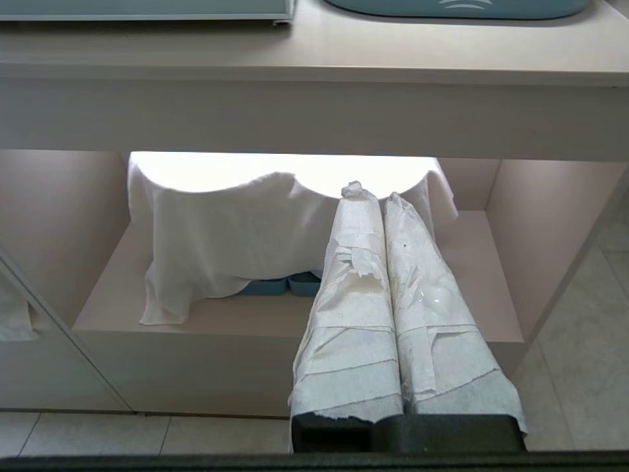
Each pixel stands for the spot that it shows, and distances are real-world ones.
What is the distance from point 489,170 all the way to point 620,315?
727 mm

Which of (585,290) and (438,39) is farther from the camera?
(585,290)

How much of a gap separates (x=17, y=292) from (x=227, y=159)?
468mm

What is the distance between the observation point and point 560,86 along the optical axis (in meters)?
0.389

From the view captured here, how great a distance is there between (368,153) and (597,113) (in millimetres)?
236

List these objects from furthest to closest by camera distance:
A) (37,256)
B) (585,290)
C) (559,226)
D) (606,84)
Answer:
(585,290) > (37,256) > (559,226) > (606,84)

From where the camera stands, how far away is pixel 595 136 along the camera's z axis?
428mm

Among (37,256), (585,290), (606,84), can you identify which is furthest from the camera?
(585,290)

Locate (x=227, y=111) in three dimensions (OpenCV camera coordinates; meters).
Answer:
(-0.087, -0.127, 0.441)

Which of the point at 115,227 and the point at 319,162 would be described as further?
the point at 115,227

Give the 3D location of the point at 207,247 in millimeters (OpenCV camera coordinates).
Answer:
(-179, 19, 732)

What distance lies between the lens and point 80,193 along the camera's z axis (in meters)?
0.813

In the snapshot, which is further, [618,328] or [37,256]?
[618,328]

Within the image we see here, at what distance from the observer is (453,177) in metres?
0.924

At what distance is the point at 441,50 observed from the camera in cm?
41.1

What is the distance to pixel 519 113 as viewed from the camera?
0.414 metres

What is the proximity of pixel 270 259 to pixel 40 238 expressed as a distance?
1.216 ft

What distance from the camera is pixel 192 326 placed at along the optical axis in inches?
31.10

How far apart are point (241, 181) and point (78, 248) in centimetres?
36.2

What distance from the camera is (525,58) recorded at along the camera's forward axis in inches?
15.51

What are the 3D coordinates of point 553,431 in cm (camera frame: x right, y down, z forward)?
(59.2, 48.3, 100.4)

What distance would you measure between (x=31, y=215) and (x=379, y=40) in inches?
23.61

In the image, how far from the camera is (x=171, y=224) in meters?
0.716
